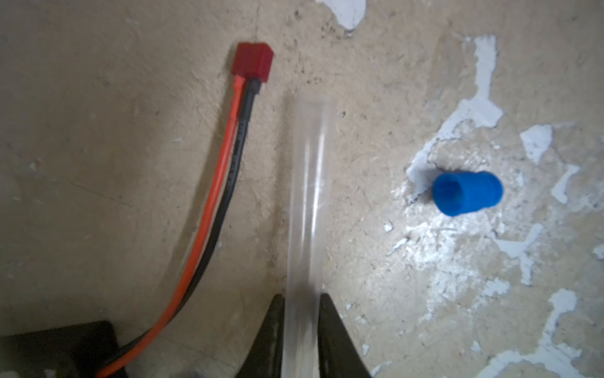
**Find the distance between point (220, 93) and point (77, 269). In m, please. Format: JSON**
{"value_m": 0.097}

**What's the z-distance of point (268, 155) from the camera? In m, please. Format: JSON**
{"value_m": 0.088}

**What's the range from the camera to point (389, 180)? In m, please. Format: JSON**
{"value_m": 0.091}

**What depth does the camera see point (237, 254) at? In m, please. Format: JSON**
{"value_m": 0.094}

